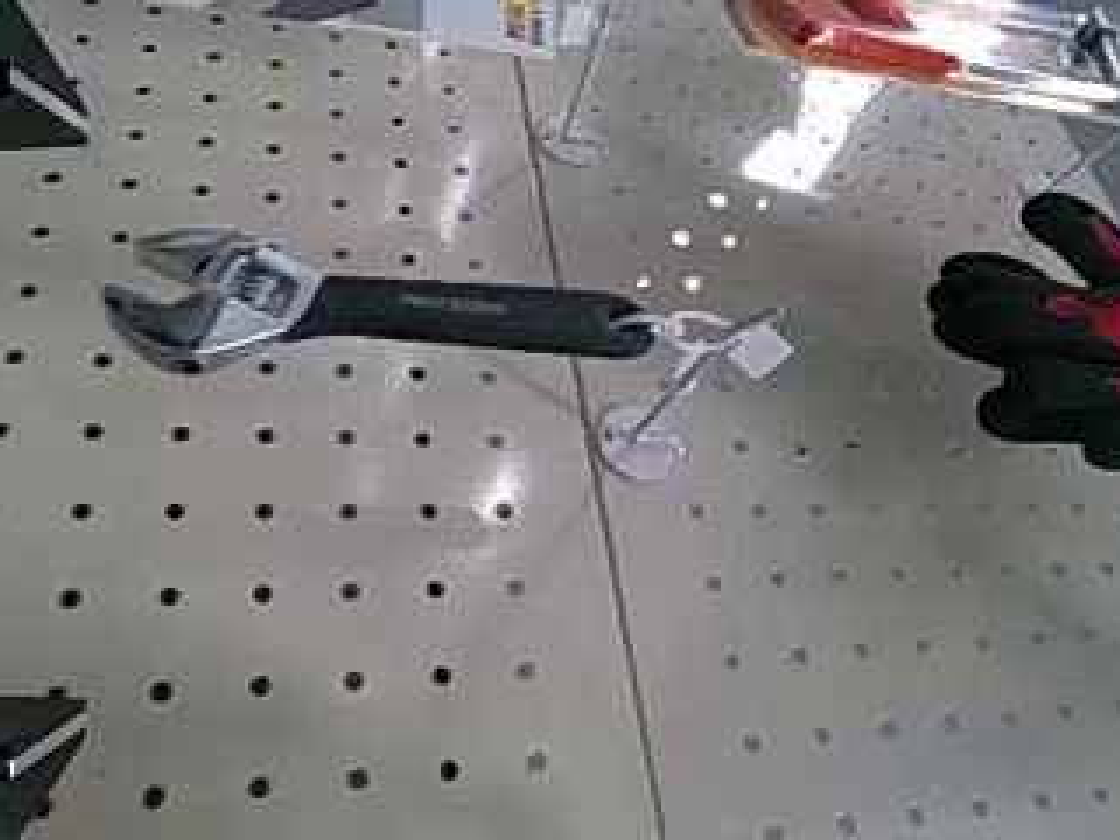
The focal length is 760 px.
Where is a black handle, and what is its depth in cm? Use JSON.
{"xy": [523, 320], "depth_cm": 21.1}
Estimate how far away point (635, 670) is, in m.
0.266
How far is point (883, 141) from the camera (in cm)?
46.5
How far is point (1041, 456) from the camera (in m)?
0.368
